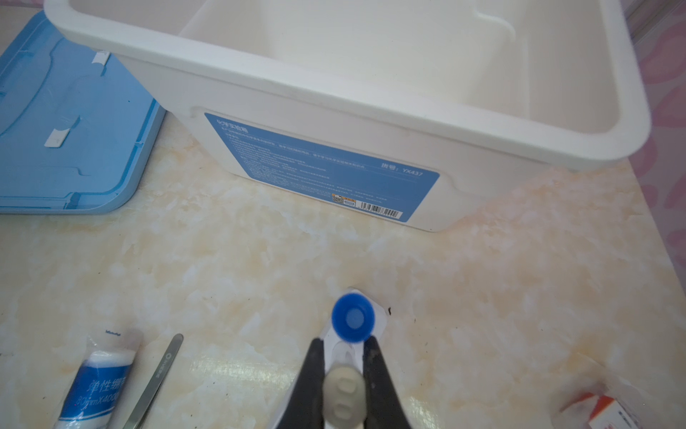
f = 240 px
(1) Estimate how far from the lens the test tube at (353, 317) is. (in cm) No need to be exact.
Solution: 9
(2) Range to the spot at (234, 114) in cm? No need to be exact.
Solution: 17
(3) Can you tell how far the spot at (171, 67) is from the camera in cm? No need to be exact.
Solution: 13
